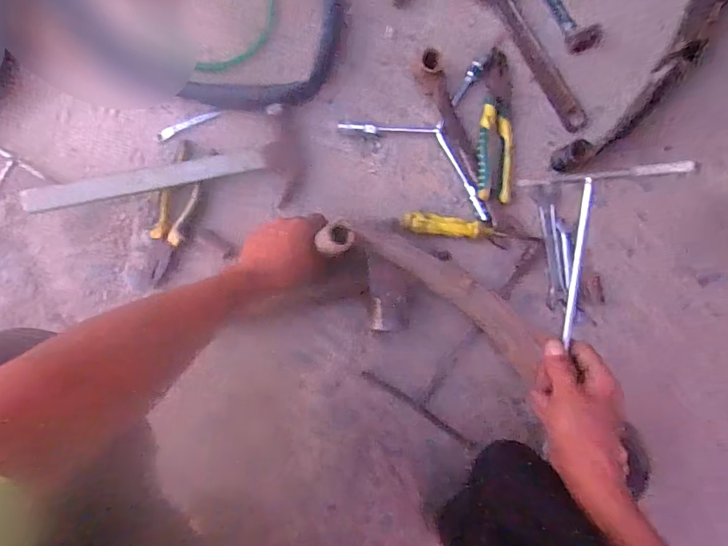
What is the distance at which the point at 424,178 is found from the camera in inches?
22.88

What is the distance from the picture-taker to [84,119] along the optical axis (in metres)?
0.549

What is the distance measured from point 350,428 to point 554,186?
1.410 feet

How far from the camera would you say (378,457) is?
0.572 metres

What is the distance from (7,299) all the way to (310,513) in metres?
0.500

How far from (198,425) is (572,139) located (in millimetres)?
627

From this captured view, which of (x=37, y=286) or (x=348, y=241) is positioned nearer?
(x=348, y=241)

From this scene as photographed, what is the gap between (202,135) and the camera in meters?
0.552

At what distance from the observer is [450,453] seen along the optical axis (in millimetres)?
575

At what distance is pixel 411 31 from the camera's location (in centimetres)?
56.9

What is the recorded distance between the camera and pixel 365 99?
0.563 meters

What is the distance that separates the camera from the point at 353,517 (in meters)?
0.578

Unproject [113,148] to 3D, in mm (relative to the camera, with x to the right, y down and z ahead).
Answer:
(-337, -168, 556)

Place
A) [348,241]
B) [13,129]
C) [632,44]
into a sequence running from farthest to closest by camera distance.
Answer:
[632,44] > [13,129] > [348,241]

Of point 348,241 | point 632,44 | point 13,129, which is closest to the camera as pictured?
point 348,241

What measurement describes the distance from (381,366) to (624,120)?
469mm

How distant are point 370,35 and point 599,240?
423mm

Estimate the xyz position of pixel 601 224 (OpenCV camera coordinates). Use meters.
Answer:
(0.332, -0.067, 0.592)

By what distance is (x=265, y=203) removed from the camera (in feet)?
1.806

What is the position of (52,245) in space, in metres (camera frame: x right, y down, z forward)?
(-0.419, -0.037, 0.554)

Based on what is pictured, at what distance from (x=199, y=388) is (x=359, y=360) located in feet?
0.712

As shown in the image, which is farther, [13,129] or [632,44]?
[632,44]
